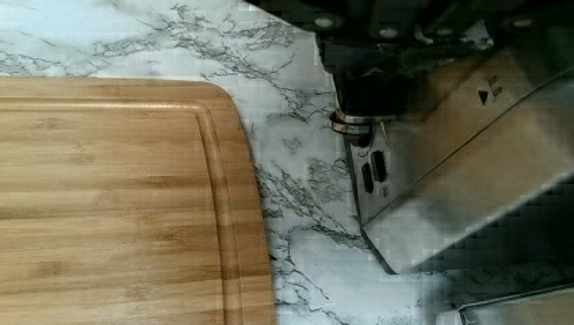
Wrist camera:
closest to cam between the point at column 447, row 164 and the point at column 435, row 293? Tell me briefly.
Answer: Should be the point at column 447, row 164.
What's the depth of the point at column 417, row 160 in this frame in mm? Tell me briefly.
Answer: Roughly 180 mm from the viewpoint.
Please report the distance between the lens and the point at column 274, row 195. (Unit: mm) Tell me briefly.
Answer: Close to 264 mm.
